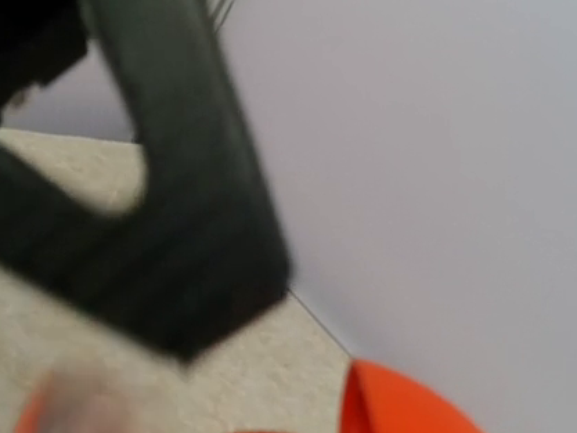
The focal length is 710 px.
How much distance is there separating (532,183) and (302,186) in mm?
269

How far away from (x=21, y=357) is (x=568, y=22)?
54.1cm

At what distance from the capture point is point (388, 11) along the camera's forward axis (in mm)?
739

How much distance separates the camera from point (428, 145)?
27.70 inches

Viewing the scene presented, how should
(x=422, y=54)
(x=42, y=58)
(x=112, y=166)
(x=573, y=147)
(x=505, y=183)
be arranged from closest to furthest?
1. (x=42, y=58)
2. (x=573, y=147)
3. (x=505, y=183)
4. (x=422, y=54)
5. (x=112, y=166)

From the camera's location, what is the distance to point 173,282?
0.060 metres

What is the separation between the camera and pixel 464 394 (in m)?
0.665

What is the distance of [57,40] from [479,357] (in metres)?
0.607

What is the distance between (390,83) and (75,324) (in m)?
0.406

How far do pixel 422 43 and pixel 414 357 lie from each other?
1.047 ft

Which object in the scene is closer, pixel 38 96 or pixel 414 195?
pixel 414 195

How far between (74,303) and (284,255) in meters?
0.019

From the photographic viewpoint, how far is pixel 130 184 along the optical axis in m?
0.786

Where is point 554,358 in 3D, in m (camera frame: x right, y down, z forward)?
(0.241, 0.127, 0.612)

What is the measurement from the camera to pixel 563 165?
24.20 inches

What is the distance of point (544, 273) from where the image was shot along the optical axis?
2.042ft

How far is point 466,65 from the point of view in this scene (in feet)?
2.227

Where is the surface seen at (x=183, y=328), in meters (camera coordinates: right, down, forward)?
(-0.009, 0.010, 0.060)

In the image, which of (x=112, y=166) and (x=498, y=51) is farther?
(x=112, y=166)

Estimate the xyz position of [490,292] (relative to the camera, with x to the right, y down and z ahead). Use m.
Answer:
(0.191, 0.071, 0.654)

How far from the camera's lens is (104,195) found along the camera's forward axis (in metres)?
0.734

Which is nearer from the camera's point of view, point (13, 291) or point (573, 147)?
point (13, 291)

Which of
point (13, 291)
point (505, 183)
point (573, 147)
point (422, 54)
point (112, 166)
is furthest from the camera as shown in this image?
point (112, 166)
